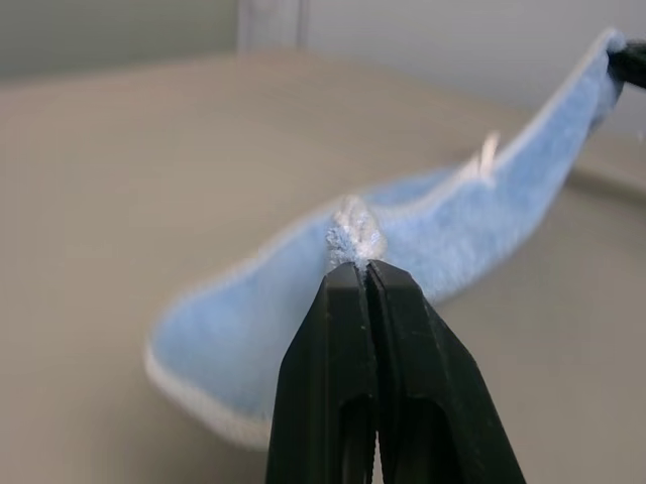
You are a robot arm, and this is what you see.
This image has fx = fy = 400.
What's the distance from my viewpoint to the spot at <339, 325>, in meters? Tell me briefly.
The range from the camera to the spot at <339, 325> is 0.069 meters.

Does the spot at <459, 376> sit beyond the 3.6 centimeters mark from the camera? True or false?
true

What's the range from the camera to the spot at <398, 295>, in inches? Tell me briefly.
The camera sees the spot at <398, 295> at a depth of 3.0 inches.

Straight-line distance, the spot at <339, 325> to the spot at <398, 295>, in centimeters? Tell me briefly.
The real-world distance between the spot at <339, 325> and the spot at <398, 295> is approximately 1.4 centimeters.

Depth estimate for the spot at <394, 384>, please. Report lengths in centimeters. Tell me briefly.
The distance between the lens and the spot at <394, 384> is 6.2 centimeters.

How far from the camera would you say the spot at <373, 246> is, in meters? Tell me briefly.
From the lens, the spot at <373, 246> is about 0.105 meters away.

